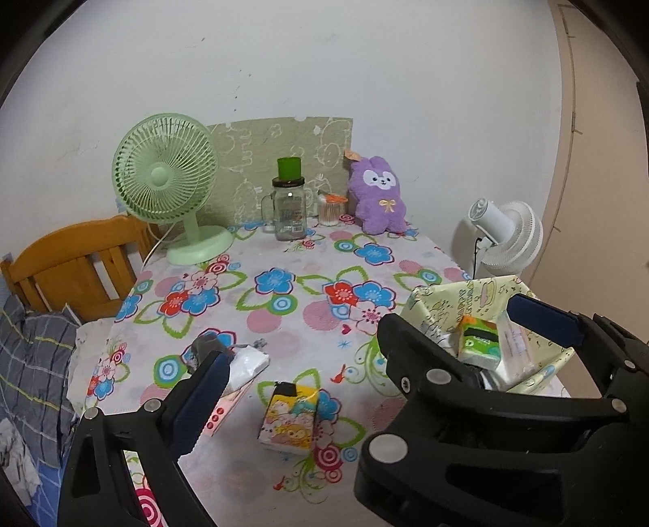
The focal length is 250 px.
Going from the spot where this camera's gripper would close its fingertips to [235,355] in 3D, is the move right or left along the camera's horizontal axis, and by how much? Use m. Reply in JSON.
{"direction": "left", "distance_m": 0.112}

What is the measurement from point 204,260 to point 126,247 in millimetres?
348

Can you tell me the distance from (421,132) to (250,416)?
0.788 meters

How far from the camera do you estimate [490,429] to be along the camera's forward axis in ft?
0.147

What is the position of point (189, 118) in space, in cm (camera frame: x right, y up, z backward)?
(-23.2, 27.8, -30.4)

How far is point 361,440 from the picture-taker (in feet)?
0.723

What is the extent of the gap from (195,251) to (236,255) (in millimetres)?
96

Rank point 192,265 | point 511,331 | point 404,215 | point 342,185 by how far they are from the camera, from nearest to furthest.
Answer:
point 511,331
point 192,265
point 404,215
point 342,185

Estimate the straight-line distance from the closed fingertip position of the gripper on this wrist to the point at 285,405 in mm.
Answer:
139

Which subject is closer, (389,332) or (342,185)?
(389,332)

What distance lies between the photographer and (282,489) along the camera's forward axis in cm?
17.4

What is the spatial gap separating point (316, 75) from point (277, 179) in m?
0.306

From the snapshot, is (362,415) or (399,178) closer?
(362,415)

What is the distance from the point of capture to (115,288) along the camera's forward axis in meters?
0.599

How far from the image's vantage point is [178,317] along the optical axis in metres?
0.356

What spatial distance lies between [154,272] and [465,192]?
977mm

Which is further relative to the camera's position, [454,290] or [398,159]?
[398,159]

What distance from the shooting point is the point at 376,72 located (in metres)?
0.476

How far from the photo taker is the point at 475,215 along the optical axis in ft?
2.249

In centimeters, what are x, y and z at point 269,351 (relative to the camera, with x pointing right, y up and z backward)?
(-7.6, -8.9, -31.3)

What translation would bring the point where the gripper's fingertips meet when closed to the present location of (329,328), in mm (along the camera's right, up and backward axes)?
(4, -29, -218)

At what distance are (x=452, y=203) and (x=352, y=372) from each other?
2.451 feet

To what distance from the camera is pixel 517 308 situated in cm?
12.6

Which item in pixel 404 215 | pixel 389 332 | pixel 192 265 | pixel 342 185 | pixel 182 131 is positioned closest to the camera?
pixel 389 332

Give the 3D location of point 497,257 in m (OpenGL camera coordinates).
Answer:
(0.565, 0.087, -0.691)

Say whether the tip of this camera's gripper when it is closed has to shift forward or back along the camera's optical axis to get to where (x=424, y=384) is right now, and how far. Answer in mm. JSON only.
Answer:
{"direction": "back", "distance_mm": 72}

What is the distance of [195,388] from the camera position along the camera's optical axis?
0.079 meters
